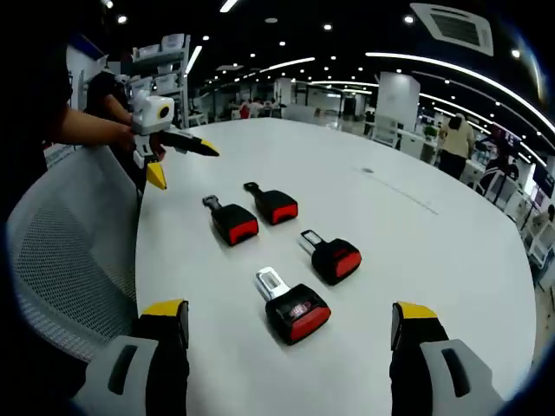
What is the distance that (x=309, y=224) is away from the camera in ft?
0.992

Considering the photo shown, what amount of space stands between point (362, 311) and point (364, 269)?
6.6 centimetres

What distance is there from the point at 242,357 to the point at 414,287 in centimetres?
23.2

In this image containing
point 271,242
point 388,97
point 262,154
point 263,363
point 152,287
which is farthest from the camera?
point 388,97

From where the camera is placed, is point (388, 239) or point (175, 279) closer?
point (175, 279)

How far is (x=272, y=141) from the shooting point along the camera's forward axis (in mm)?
782

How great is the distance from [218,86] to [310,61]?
3438 millimetres

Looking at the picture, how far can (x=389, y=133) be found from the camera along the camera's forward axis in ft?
8.756

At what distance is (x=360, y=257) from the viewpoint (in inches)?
8.28

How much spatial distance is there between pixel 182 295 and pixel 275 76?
7548 millimetres

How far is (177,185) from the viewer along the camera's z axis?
40.7 centimetres

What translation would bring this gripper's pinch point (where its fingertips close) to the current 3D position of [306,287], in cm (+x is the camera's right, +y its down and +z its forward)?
(1.9, 1.0, 4.6)

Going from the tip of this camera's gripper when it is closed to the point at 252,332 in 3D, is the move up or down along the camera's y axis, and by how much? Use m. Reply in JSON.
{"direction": "down", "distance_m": 0.056}

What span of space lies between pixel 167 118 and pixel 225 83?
702.5 centimetres

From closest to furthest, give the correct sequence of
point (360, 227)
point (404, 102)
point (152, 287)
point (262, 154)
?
point (152, 287), point (360, 227), point (262, 154), point (404, 102)

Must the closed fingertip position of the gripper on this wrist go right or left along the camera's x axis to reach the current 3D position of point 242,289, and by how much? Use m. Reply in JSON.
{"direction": "left", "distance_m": 0.051}

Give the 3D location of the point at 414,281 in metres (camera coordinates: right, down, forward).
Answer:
(0.187, 0.095, 0.202)

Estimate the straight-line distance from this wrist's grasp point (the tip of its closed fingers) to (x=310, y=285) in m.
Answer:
0.088

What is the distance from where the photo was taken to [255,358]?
132mm

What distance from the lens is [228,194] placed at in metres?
0.372

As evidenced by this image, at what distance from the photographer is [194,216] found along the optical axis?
1.011 ft

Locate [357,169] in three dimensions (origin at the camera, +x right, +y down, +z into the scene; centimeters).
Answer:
(23.7, -14.5, 54.0)

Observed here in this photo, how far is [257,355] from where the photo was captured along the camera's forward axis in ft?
0.443

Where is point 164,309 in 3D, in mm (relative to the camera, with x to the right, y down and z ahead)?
(-71, 56, 82)

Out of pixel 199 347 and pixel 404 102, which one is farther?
pixel 404 102

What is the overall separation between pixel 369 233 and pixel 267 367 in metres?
0.252

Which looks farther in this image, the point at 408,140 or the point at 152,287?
the point at 408,140
